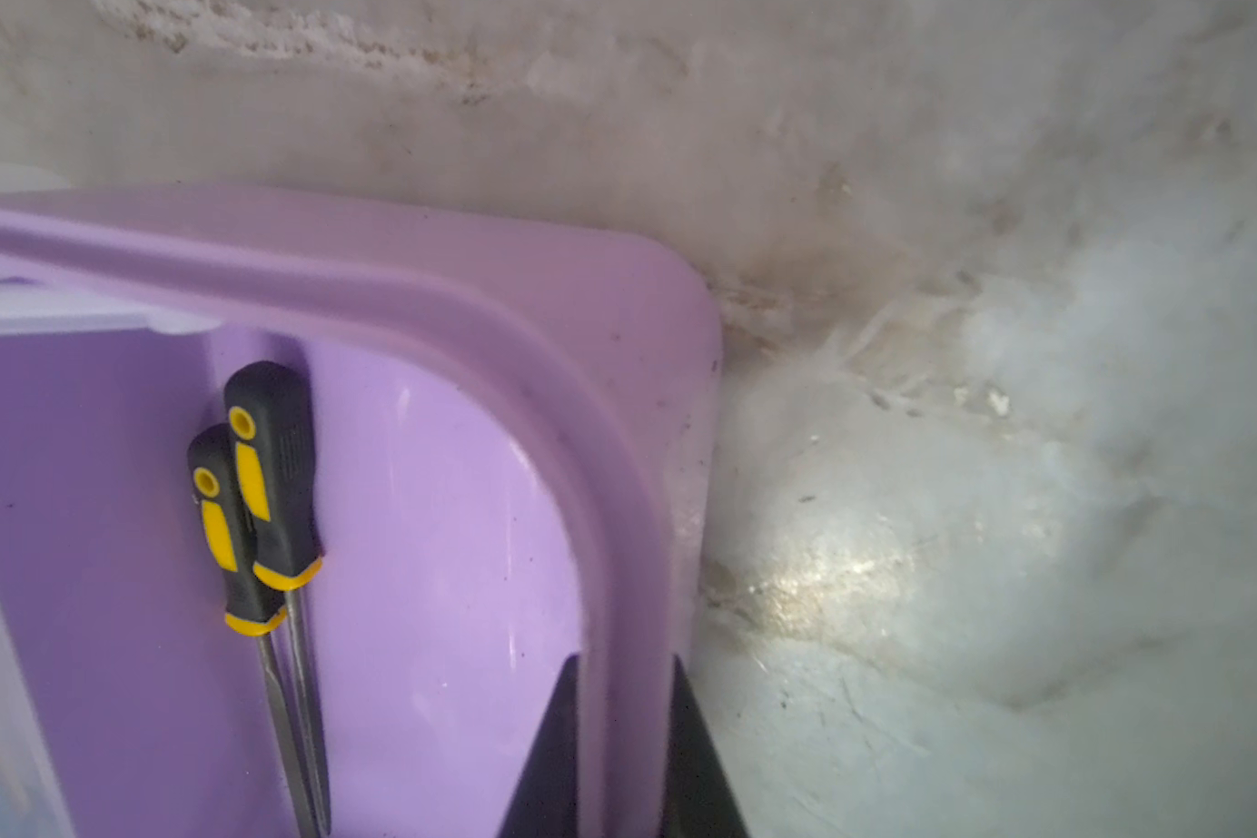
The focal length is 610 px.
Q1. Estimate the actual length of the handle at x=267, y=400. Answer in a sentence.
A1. I'd guess 0.062 meters.

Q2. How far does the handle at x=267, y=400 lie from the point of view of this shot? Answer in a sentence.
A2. It's roughly 0.148 meters from the lens.

